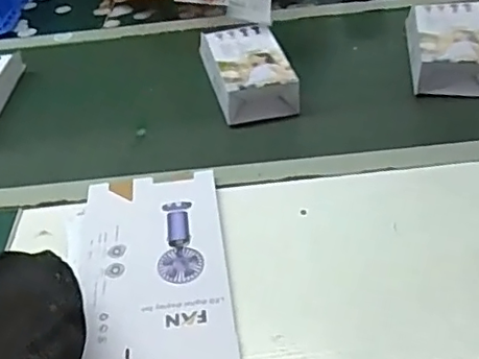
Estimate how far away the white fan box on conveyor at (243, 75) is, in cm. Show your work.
Edge pixels: (242, 24), (258, 121)
Real span ≈ 13.9 cm
Apparent span = sqrt((258 - 242)^2 + (121 - 24)^2) = 98 px
Focal length ≈ 620 px
Distance from the camera = focal length * real span / apparent span = 620 * 13.9 / 98 = 87.9 cm
